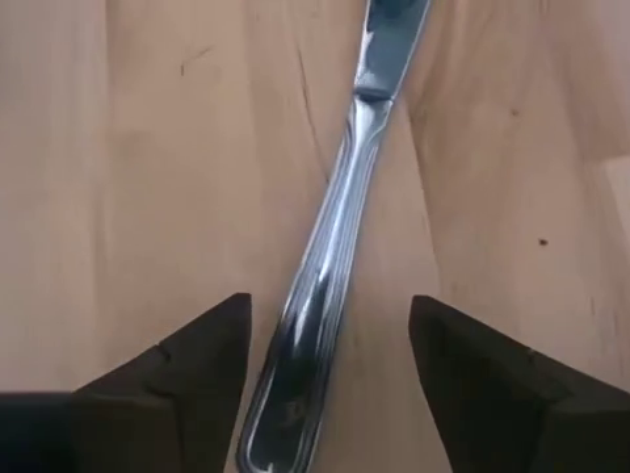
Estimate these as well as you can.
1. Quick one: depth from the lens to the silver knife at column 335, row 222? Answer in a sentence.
The silver knife at column 335, row 222 sits 12.4 cm from the camera.
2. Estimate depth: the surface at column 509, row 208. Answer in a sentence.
The depth at the surface at column 509, row 208 is 12.6 cm.
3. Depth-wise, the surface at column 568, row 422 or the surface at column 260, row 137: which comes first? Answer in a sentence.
Comparing the surface at column 568, row 422 with the surface at column 260, row 137, the nearer to the camera is the surface at column 568, row 422.
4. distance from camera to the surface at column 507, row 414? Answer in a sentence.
The image puts the surface at column 507, row 414 at a depth of 6.8 cm.
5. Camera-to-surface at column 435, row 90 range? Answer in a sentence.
The surface at column 435, row 90 has a depth from the camera of 13.4 cm.
